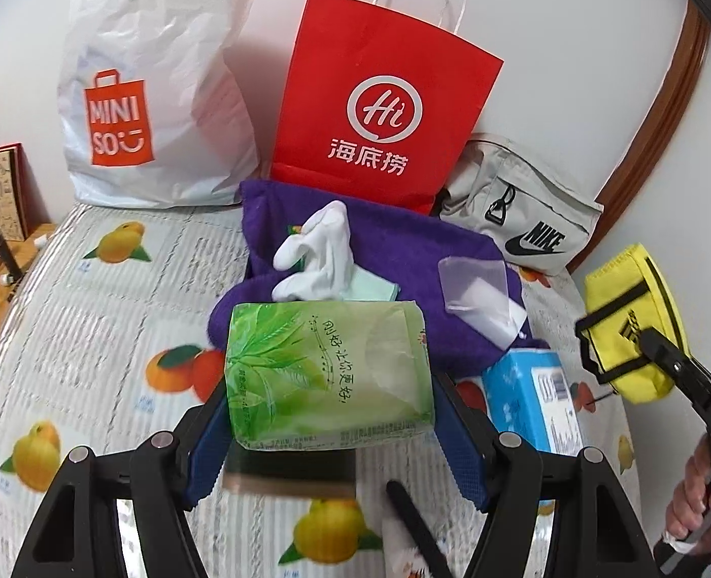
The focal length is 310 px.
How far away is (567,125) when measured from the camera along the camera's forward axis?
1.433ft

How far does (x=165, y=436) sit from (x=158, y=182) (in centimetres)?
29.6

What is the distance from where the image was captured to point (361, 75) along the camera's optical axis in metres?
0.276

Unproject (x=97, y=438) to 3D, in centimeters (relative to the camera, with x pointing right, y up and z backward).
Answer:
(-19.5, -11.4, -15.5)

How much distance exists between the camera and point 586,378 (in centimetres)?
38.4

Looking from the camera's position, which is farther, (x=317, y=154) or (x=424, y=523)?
(x=317, y=154)

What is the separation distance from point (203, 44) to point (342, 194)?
0.256 m

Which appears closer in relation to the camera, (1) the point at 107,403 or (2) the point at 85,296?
(1) the point at 107,403

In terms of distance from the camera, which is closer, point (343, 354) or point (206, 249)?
point (343, 354)

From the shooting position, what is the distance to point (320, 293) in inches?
10.51

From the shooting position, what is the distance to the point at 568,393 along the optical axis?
267 mm

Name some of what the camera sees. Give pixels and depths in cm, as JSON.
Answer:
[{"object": "glossy green tissue pack", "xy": [326, 376], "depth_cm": 9.9}, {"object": "stiff red paper bag", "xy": [386, 111], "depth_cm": 31.1}, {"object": "fuzzy purple towel", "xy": [392, 244], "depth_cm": 40.3}]

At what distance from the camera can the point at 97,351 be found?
196mm

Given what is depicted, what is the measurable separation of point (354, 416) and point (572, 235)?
21.71 inches

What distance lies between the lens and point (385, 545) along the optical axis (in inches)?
7.10

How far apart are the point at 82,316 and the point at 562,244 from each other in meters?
0.674

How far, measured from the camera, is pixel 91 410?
0.166 metres

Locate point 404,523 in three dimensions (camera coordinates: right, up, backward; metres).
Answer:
(0.042, -0.183, -0.193)
